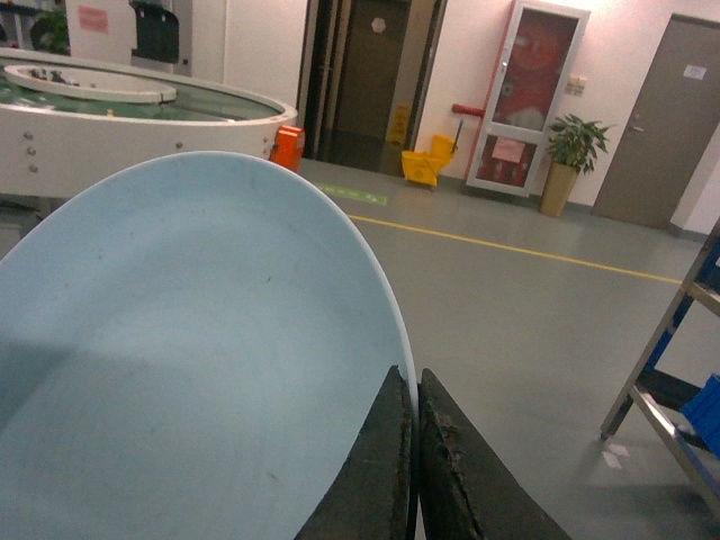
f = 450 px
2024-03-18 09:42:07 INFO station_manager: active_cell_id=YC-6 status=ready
Which is farther from the spot the photo was taken from, the spot at (x=352, y=231) or the spot at (x=26, y=163)?
Answer:
The spot at (x=26, y=163)
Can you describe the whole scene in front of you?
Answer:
I'm looking across a large indoor room with a smooth grey floor and a yellow line running across it. A pale blue round dish fills much of the left side, next to my dark gripper fingers. Along the far wall there are doors, a red and white cabinet, a potted plant and some yellow cleaning equipment.
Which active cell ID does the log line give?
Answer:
YC-6
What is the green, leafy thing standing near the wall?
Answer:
It is a plant in a tall tan pot.
So how far away from us is the point at (x=190, y=361) in this picture, in inches?
Answer:
5.5 inches
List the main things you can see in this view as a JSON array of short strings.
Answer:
["pale blue round dish", "black gripper fingers", "potted plant", "red and white cabinet", "yellow mop bucket", "doors", "large white rounded structure with a green top", "metal rack", "yellow floor line"]
depth from camera for the spot at (x=63, y=307)
In inches, please.
Answer:
6.3 inches
How far back from the lens is the spot at (x=101, y=381), in inches?
Answer:
5.8 inches
